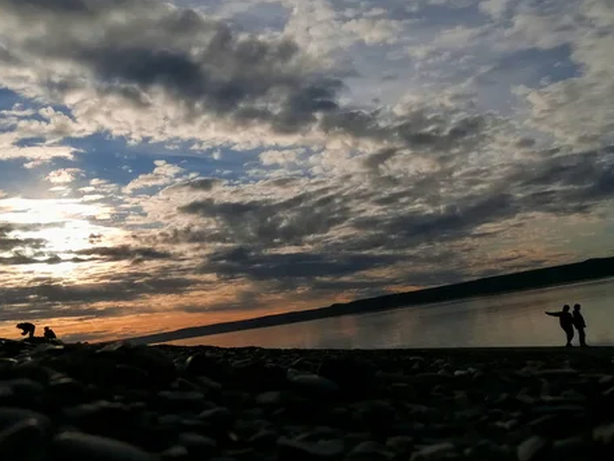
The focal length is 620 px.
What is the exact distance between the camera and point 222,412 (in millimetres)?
4461

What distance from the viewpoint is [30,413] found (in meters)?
3.36

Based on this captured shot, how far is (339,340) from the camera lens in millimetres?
52916

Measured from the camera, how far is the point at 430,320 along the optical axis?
71.8 metres

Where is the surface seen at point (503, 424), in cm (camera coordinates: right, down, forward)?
(157, 155, 494)

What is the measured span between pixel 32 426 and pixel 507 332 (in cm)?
3595

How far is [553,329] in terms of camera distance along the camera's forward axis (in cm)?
3444

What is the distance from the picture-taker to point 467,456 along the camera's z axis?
12.0ft

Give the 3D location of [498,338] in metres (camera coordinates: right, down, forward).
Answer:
(9.86, 5.58, 31.89)

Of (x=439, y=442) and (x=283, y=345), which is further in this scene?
(x=283, y=345)

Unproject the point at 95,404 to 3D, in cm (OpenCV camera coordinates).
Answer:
(-135, 111, 396)

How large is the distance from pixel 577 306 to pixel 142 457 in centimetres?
2027

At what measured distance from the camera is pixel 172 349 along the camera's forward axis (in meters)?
22.1

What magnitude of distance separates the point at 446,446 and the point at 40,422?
7.66ft

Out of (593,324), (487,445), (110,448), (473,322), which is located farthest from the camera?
(473,322)

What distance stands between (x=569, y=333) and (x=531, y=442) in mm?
19673

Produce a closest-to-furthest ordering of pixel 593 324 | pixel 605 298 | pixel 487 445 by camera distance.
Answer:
1. pixel 487 445
2. pixel 593 324
3. pixel 605 298

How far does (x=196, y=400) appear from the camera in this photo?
493cm

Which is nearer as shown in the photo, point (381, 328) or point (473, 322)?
point (473, 322)

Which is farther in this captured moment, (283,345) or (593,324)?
(283,345)

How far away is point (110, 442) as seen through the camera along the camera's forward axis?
3082 mm

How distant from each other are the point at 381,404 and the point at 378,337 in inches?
1774

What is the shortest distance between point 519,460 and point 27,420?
2676 mm
